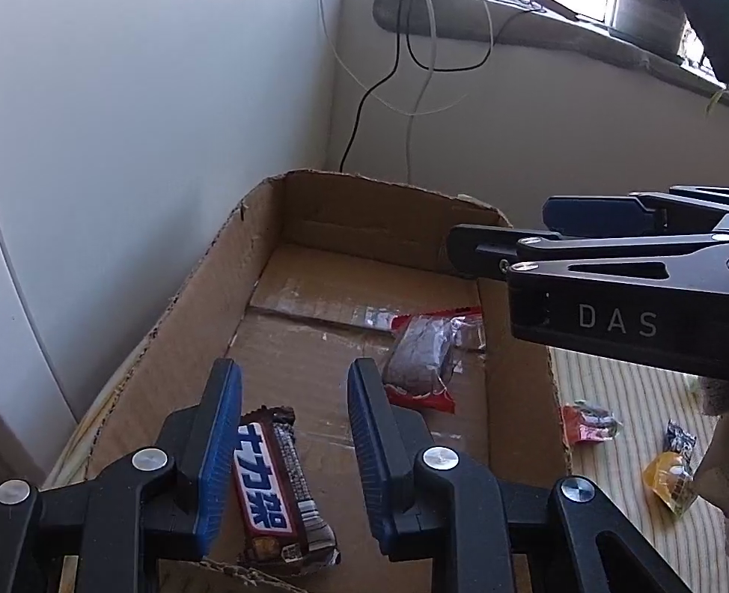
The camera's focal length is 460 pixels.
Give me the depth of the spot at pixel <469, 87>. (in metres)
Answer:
0.610 m
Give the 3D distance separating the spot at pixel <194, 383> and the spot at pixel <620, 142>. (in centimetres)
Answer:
69.7 cm
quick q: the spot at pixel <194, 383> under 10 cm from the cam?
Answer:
No
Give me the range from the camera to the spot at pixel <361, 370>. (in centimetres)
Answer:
11.7 cm
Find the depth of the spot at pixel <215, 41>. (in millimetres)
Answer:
260 mm
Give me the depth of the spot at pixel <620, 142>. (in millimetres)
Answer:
621 mm
